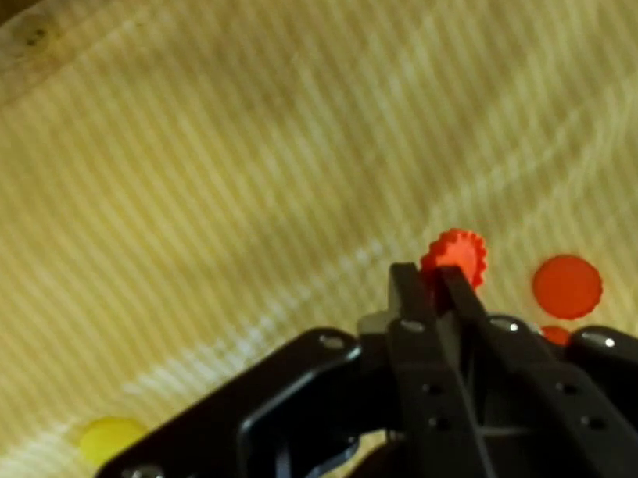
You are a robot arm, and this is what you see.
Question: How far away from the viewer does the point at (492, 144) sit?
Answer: Approximately 25.2 cm.

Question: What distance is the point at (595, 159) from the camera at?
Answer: Approximately 25.8 cm.

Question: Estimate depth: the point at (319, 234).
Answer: Approximately 26.2 cm.

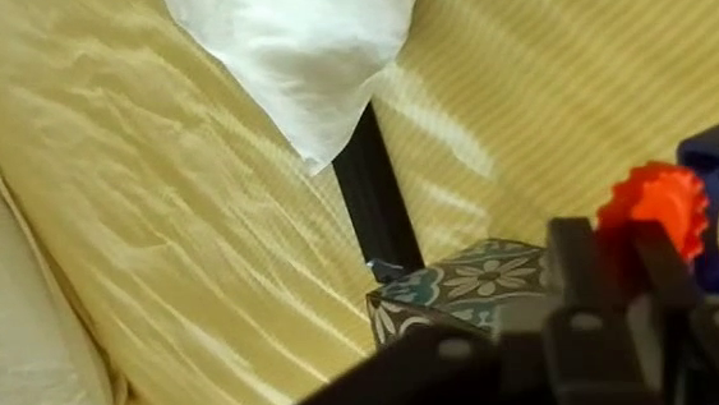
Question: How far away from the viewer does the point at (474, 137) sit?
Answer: Approximately 59.6 cm.

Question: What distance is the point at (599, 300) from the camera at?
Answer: Approximately 13.1 cm.

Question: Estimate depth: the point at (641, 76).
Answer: Approximately 47.5 cm.

